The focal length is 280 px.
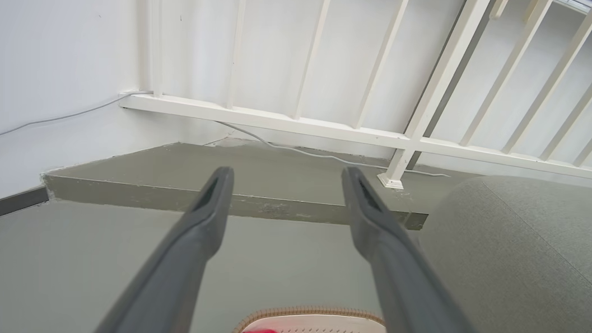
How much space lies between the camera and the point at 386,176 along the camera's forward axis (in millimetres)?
946

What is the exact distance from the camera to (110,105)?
629mm

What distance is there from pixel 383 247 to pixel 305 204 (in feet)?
2.268

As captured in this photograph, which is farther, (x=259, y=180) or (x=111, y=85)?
(x=259, y=180)

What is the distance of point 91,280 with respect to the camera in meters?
0.497

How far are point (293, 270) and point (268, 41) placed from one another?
68.8 centimetres

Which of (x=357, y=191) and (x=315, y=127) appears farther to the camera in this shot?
(x=315, y=127)

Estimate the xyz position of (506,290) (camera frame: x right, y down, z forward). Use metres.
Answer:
(0.345, 0.204, 0.458)

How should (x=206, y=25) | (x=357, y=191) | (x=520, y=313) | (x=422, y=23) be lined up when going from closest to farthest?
(x=357, y=191) < (x=520, y=313) < (x=206, y=25) < (x=422, y=23)

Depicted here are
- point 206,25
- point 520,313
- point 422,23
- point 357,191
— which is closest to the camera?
point 357,191

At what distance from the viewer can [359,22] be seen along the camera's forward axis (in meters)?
0.877

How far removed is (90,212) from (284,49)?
2.386ft

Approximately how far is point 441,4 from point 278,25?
0.534m

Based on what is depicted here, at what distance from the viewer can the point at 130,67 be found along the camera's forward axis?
62.2cm

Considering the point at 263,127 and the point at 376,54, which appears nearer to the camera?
the point at 263,127

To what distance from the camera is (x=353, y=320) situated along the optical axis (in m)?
0.461

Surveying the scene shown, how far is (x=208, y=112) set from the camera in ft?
2.312

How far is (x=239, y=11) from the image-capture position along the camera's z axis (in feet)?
1.954

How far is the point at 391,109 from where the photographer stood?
1.068m

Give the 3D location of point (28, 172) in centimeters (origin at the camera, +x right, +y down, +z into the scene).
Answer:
(-60.1, 1.5, 55.6)

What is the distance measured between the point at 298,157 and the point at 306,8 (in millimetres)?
475

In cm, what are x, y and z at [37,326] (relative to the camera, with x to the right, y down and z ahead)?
(-42.9, 26.7, 40.7)

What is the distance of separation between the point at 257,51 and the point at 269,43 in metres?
0.048
